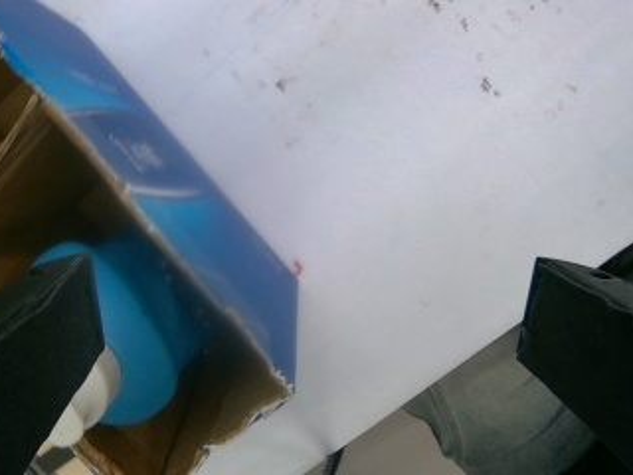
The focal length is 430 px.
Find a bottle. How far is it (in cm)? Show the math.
Location: (153, 333)
Edges: (115, 234), (129, 424)
Size in the image = √((129 − 115)² + (424 − 234)²) = 191 px
Physical size ≈ 8.5 cm
Depth = focal length × physical size ÷ size in the image = 430 × 8.5 ÷ 191 = 19.1 cm
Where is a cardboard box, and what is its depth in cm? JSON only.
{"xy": [6, 161], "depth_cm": 17.0}
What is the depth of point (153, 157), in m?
0.229
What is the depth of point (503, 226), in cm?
31.8
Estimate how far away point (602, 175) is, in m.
0.307
